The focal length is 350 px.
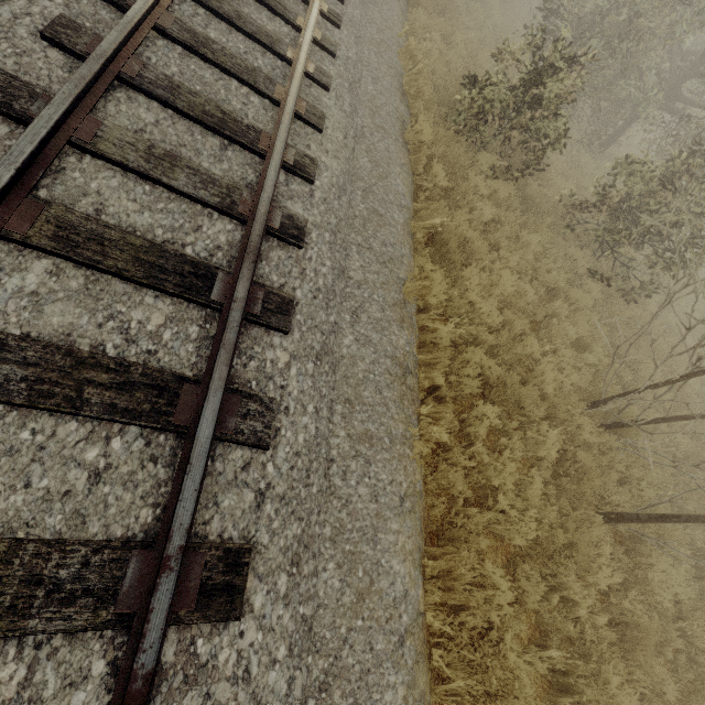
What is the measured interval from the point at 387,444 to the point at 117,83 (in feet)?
13.4

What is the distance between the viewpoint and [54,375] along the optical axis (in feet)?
6.76

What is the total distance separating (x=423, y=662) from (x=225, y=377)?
281cm

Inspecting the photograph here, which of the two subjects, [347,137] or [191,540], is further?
[347,137]

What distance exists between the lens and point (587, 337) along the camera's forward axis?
22.7ft

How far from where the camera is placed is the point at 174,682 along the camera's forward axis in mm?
1863

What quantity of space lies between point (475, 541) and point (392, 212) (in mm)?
4242

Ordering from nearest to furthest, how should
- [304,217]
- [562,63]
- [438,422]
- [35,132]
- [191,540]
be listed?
1. [191,540]
2. [35,132]
3. [304,217]
4. [438,422]
5. [562,63]

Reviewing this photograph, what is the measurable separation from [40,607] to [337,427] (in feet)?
6.75

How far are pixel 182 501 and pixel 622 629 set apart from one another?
18.1ft

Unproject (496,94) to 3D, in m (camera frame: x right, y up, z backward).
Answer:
(2.75, 4.94, -6.75)

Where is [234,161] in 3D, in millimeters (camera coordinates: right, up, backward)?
(-1183, 1909, -3521)

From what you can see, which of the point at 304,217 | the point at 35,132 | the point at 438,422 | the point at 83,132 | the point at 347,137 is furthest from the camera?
the point at 347,137

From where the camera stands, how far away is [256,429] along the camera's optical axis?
2.54 metres

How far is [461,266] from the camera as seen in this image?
6188 millimetres

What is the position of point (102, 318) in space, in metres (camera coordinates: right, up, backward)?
(-1.67, 0.22, -2.36)

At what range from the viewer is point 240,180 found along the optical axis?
3471 mm

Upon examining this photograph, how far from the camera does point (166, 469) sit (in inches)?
87.1

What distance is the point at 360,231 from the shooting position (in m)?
4.35

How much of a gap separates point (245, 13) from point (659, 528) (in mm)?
9455

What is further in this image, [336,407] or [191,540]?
[336,407]

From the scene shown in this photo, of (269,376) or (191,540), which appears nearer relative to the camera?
(191,540)

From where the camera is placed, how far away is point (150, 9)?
11.4 ft
